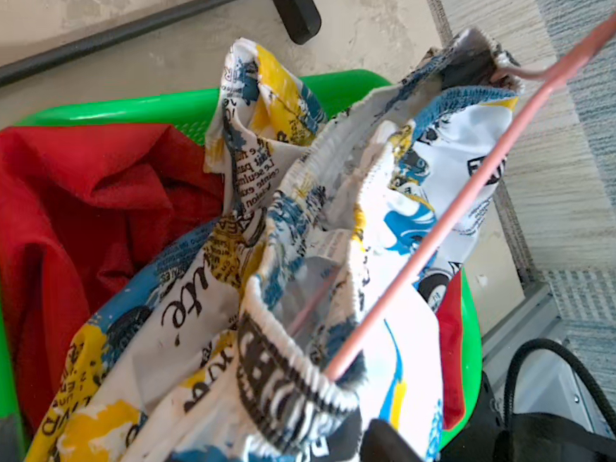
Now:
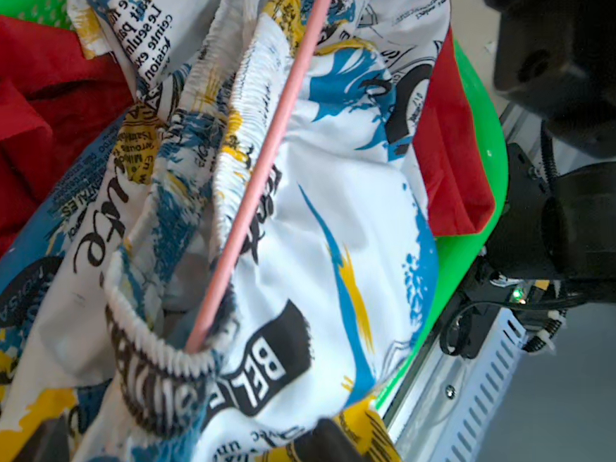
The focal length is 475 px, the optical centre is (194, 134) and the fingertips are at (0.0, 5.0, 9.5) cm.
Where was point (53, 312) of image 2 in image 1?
[143, 348]
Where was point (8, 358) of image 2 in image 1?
[102, 369]
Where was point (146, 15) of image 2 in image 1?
[264, 164]
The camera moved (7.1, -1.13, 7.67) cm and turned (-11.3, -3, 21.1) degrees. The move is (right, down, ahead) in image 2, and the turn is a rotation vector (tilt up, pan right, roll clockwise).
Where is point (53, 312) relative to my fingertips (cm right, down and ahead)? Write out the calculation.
In image 1: (143, 348)
Lens distortion: small
Corrected for the turn = (143, 348) rotated by (11.3, 3, -21.1) degrees = (229, 244)
Shift in x = 229 - 53 = 176 px
Pixels from centre = 229 - 194 = 35 px
Depth = (focal length * move right - pixels from centre * move ahead) / shift = (475 * 7.1 - 35 * 7.67) / 176 = (3372.5 - 268.45) / 176 = 3104.05 / 176 = 17.6 cm
Right of the camera ≈ -5.2 cm
Down from the camera ≈ 6.2 cm
From the fingertips = (right, down, depth) - fingertips = (-5.2, 6.2, 17.6) - (0.0, 5.0, 9.5) = (-5.2, 1.2, 8.1) cm
Between the fingers? no
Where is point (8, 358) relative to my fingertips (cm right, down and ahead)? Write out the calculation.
In image 1: (102, 369)
Lens distortion: small
Corrected for the turn = (102, 369) rotated by (11.3, 3, -21.1) degrees = (200, 274)
Shift in x = 200 - 8 = 192 px
Pixels from centre = 200 - 194 = 6 px
Depth = (focal length * move right - pixels from centre * move ahead) / shift = (475 * 7.1 - 6 * 7.67) / 192 = (3372.5 - 46.02) / 192 = 3326.48 / 192 = 17.3 cm
Right of the camera ≈ -6.7 cm
Down from the camera ≈ 7.6 cm
From the fingertips = (right, down, depth) - fingertips = (-6.7, 7.6, 17.3) - (0.0, 5.0, 9.5) = (-6.7, 2.6, 7.8) cm
Between the fingers? no
